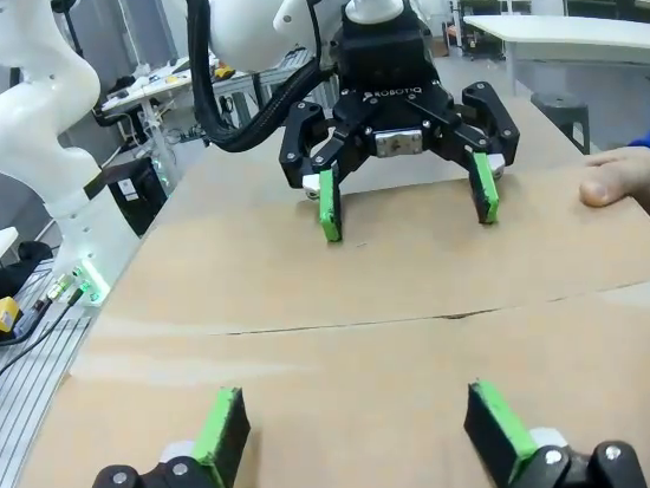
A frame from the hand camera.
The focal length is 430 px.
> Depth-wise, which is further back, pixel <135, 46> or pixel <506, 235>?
Of pixel <135, 46> and pixel <506, 235>, the one with the larger depth is pixel <135, 46>.
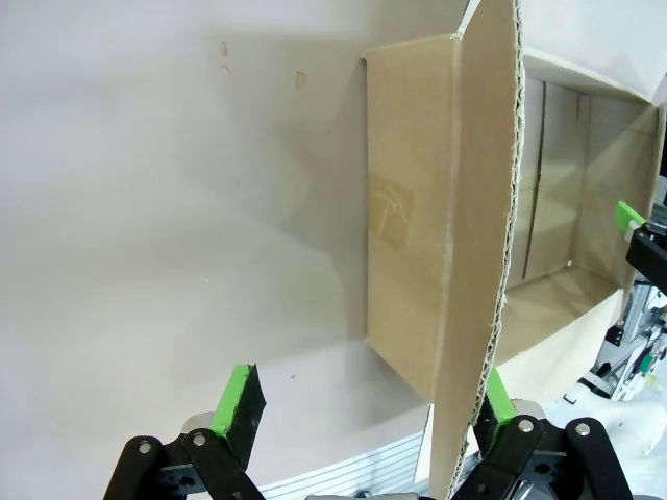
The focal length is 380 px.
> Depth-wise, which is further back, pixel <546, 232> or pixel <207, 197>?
Of pixel <546, 232> and pixel <207, 197>, the one with the larger depth is pixel <546, 232>.
